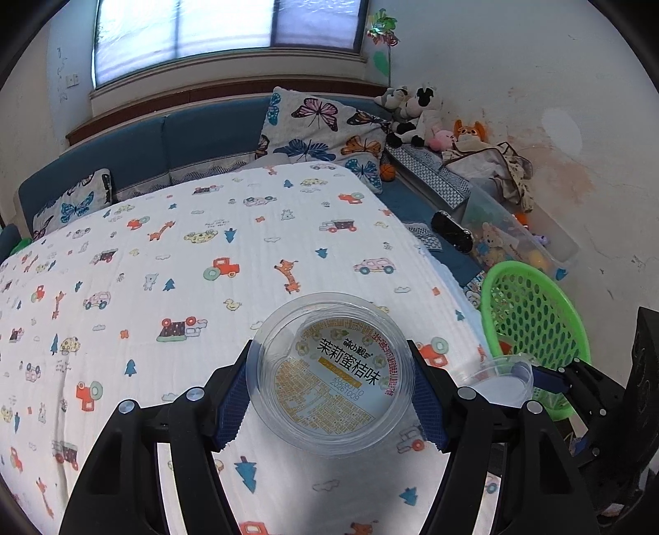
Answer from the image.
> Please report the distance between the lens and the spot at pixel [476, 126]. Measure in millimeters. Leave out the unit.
846
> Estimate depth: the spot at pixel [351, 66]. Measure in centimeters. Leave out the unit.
140
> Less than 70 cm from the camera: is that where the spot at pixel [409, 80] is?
No
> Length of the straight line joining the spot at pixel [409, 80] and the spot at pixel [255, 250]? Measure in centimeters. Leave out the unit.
147
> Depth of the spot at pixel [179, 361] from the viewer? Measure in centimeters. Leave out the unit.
20
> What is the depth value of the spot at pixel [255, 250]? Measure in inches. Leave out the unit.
12
